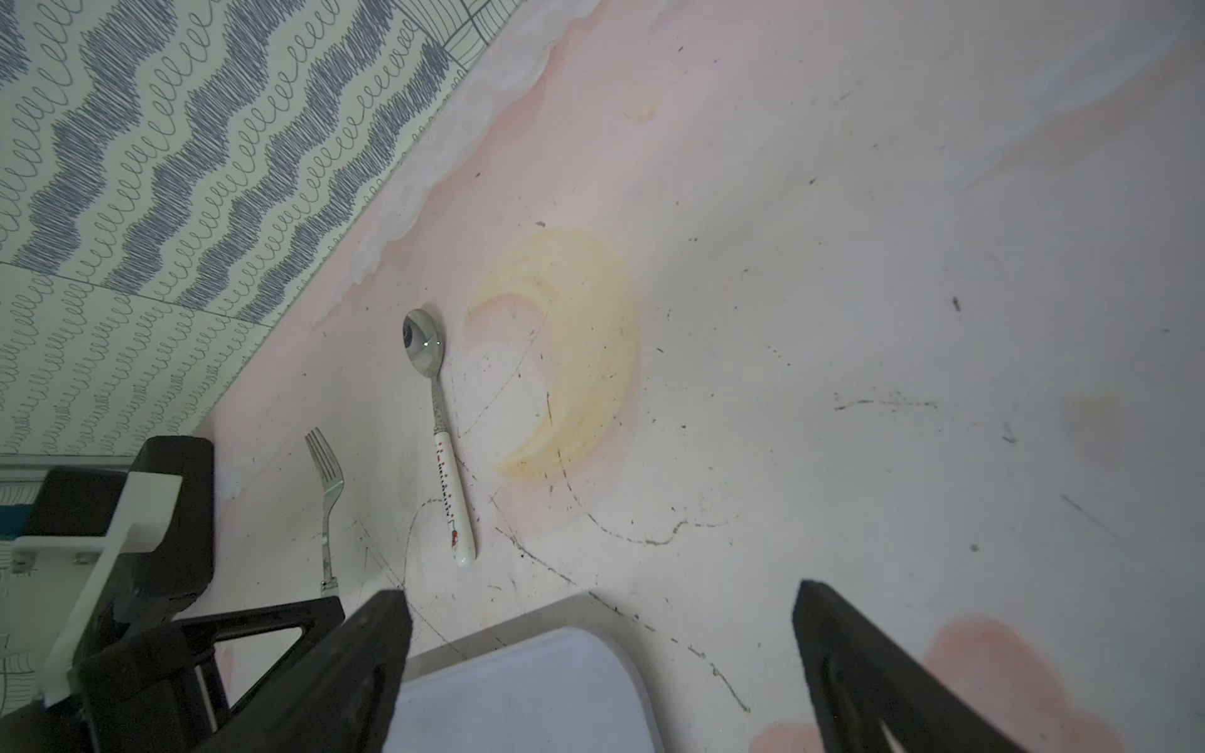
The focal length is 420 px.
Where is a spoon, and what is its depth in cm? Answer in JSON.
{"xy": [420, 331], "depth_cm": 31.3}
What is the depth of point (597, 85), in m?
0.279
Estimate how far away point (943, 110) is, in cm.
16.5
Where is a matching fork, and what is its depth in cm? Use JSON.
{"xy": [324, 459], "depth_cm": 39.0}
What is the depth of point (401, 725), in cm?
26.6
